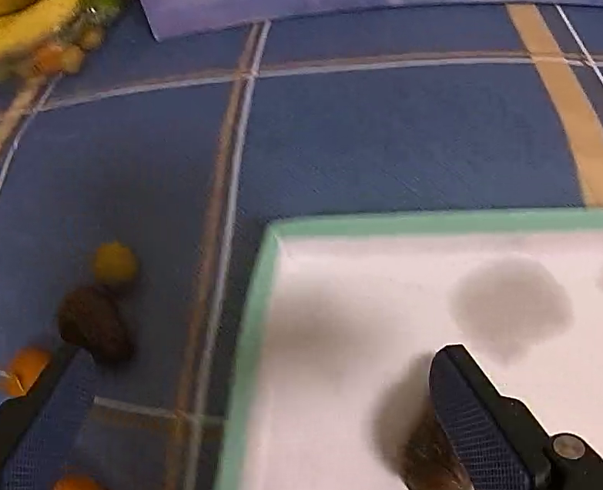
Which of these two is further from the camera: the dark avocado at pixel (420, 468), the dark fruit at pixel (96, 325)?
dark fruit
Which of these two is further from the camera: the white tray at pixel (493, 218), the surface at (102, 254)?
surface at (102, 254)
Which of these two is further from the camera: the surface at (44, 5), the surface at (558, 58)?
surface at (44, 5)
Which of these two is further from the camera: the surface at (225, 75), the surface at (368, 289)?
surface at (225, 75)
Distance, the white tray at pixel (493, 218) to the dark avocado at pixel (420, 468) (centimeters)? Number only.
10.9
How far away from the viewer does the surface at (448, 86) sit (centimeters)? Number only.
26.8
How far from the camera would you say the surface at (244, 101) is (centimeters)? Number only.
29.5
